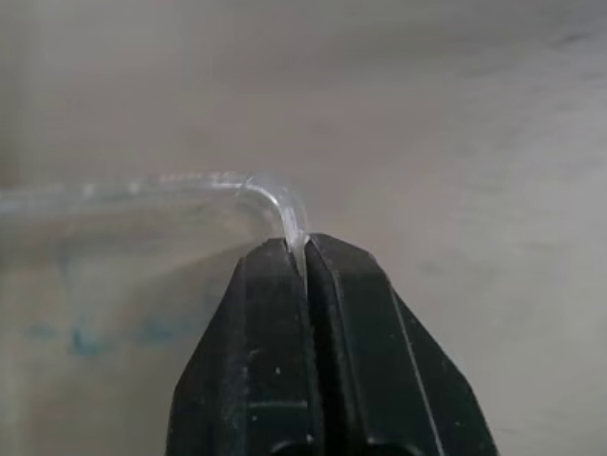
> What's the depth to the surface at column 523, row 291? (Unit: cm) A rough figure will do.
10 centimeters.
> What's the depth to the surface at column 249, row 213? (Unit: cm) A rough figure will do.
10 centimeters.
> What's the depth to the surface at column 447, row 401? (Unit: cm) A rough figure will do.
6 centimeters.
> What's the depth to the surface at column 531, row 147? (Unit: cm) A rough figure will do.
11 centimeters.
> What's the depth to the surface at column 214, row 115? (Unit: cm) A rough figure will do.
11 centimeters.
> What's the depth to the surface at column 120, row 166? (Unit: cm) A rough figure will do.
10 centimeters.
